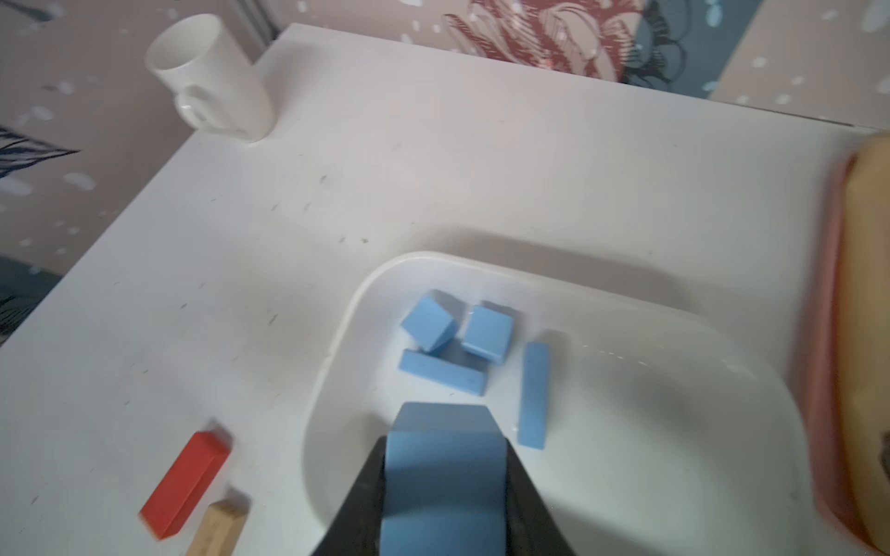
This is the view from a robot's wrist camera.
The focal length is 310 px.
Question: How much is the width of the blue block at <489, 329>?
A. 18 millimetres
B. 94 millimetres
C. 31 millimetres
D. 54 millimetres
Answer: C. 31 millimetres

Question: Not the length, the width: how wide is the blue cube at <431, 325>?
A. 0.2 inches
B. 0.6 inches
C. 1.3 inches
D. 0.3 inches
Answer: C. 1.3 inches

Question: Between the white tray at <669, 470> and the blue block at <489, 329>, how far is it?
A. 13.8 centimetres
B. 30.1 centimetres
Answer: A. 13.8 centimetres

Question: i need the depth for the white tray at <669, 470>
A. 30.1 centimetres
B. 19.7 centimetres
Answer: B. 19.7 centimetres

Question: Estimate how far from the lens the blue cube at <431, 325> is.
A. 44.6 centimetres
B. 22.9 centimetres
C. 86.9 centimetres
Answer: B. 22.9 centimetres

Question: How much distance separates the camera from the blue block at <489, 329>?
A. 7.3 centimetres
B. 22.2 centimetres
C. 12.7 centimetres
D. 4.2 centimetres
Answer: B. 22.2 centimetres

